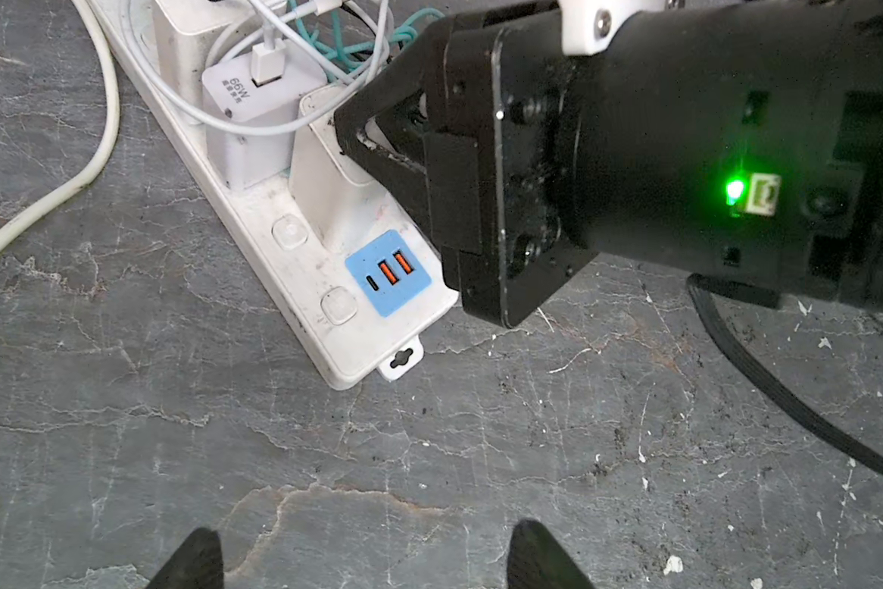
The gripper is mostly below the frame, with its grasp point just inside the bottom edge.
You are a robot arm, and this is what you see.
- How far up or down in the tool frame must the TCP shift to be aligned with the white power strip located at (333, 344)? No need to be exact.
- Shift 5cm down.
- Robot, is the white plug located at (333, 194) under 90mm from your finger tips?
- no
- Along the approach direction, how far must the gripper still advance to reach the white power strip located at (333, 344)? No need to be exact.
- 14cm or so.
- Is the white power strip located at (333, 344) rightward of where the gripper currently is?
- no
